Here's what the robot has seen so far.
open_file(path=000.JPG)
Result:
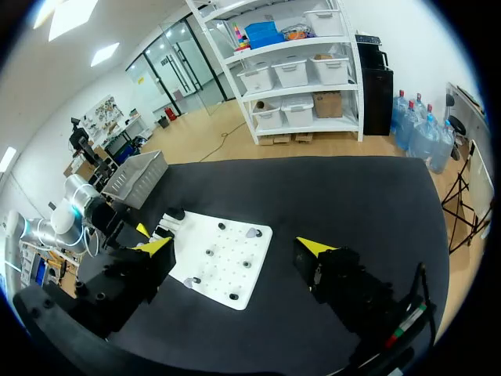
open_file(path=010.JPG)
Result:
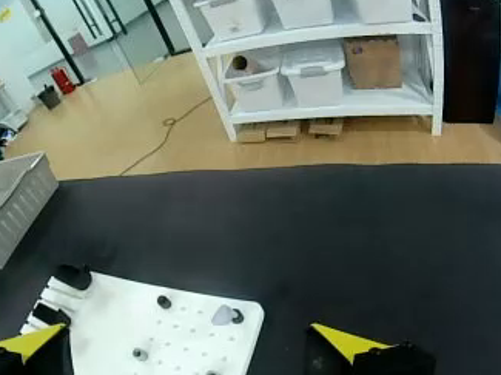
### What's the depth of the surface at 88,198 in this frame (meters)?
0.50 m

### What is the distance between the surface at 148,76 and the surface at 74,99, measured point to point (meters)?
1.16 m

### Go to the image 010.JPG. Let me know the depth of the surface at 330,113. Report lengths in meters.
1.59 m

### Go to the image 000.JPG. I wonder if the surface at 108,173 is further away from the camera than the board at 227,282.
Yes

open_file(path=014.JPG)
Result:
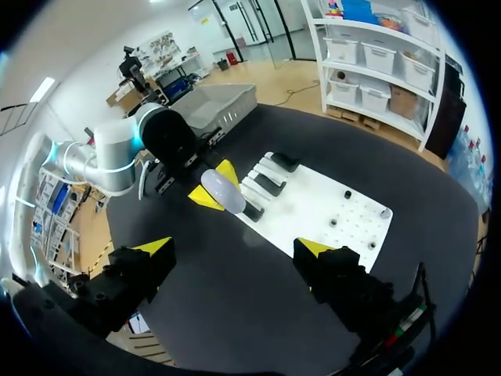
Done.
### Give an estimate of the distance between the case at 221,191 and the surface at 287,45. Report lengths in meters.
3.78 m

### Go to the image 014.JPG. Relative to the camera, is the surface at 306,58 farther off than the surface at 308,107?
Yes

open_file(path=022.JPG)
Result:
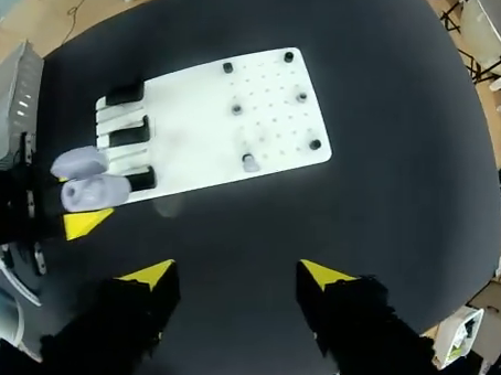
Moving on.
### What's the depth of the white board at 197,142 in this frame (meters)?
0.27 m

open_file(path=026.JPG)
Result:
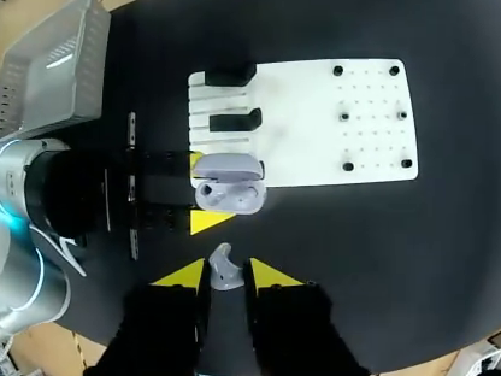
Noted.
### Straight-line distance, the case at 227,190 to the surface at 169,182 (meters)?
0.19 m

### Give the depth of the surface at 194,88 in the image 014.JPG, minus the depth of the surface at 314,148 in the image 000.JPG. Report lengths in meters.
1.78 m

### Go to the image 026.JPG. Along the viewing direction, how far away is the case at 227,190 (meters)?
0.18 m

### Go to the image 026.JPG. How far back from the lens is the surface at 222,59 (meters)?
0.31 m

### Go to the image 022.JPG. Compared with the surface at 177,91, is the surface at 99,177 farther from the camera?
No

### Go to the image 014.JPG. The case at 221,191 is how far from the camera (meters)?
0.17 m

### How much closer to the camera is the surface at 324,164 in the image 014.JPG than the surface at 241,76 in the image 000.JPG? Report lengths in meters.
0.98 m

